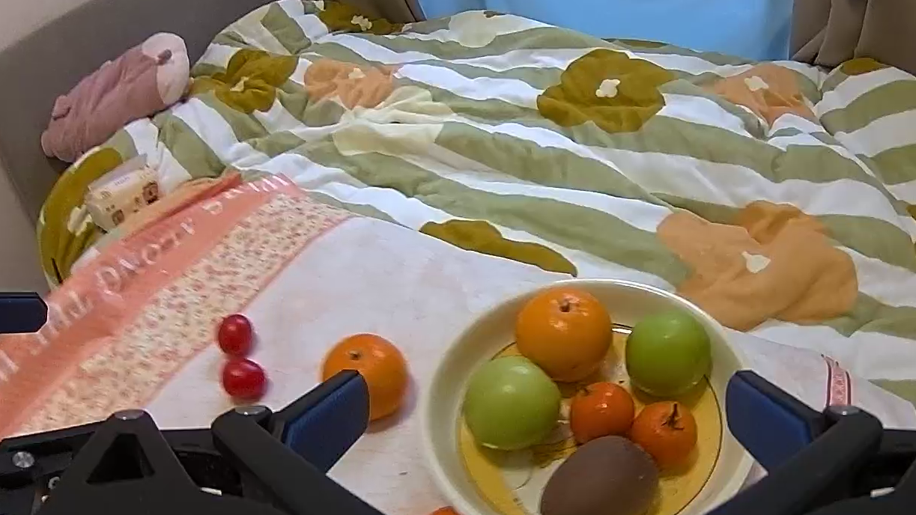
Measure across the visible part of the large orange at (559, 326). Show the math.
Real size ≈ 5.8 cm
Edges: (528, 302), (601, 359)
Size in pixels = √((601 − 528)² + (359 − 302)²) = 93 px
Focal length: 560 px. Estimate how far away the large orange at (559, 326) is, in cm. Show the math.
Depth = focal length × real size / size in pixels = 560 × 5.8 / 93 = 34.9 cm
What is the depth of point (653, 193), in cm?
81.6
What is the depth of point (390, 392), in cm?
32.8
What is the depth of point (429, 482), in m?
0.30
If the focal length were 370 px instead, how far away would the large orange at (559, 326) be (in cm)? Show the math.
Depth = focal length × real size / size in pixels = 370 × 5.8 / 93 = 23.1 cm
